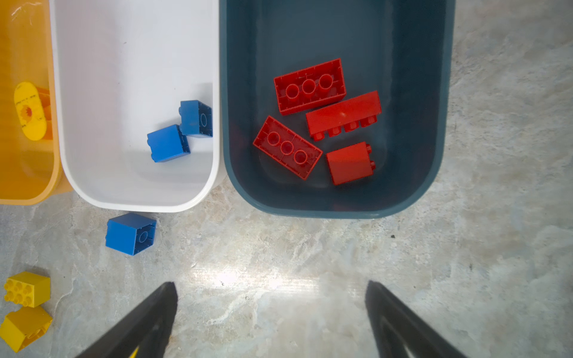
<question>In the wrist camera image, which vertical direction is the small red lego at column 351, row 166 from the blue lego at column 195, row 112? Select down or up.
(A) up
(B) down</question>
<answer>B</answer>
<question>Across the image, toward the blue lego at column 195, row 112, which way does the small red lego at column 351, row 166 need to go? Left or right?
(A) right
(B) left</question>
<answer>B</answer>
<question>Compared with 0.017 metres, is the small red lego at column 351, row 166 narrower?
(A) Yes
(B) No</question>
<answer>B</answer>
